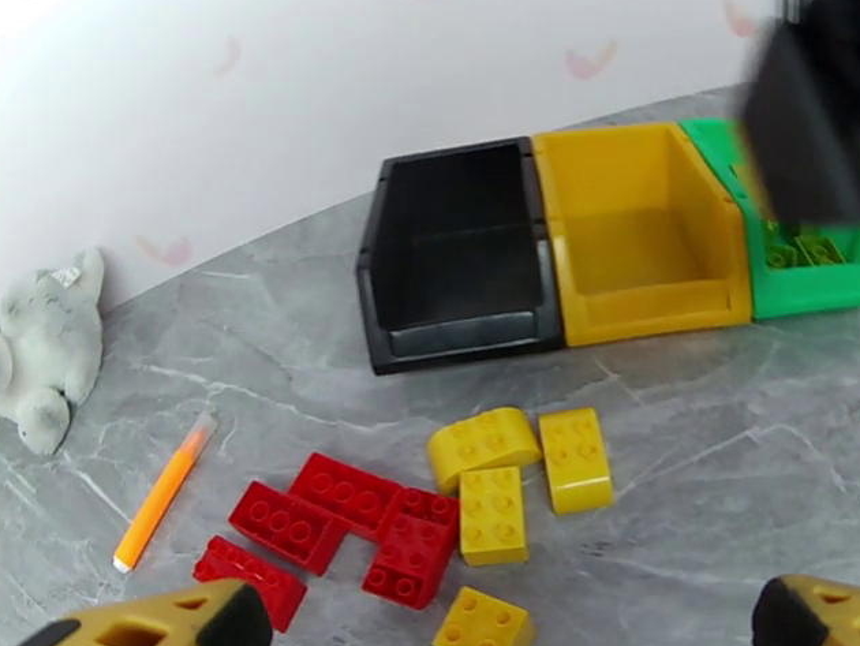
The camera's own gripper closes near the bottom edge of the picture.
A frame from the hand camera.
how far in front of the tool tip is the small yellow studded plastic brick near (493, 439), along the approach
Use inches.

7.6 inches

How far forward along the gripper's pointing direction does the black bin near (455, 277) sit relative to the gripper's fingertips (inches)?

14.0 inches

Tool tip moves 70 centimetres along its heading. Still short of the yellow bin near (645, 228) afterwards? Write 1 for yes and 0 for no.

0

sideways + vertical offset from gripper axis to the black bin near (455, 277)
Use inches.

Left by 1.8 inches, down by 3.2 inches

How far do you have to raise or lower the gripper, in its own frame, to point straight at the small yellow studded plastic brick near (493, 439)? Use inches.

Down by 4.3 inches

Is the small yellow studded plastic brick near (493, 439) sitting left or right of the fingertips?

Left

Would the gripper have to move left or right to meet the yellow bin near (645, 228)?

Right

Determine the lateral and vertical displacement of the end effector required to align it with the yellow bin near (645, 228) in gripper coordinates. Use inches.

Right by 4.2 inches, down by 1.9 inches

